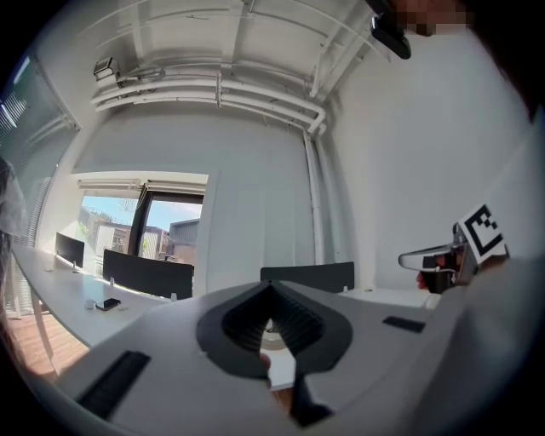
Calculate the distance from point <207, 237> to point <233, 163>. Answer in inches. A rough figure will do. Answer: 30in
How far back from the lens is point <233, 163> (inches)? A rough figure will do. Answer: 48in
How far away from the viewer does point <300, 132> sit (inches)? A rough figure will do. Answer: 67in
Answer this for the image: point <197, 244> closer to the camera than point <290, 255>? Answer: yep
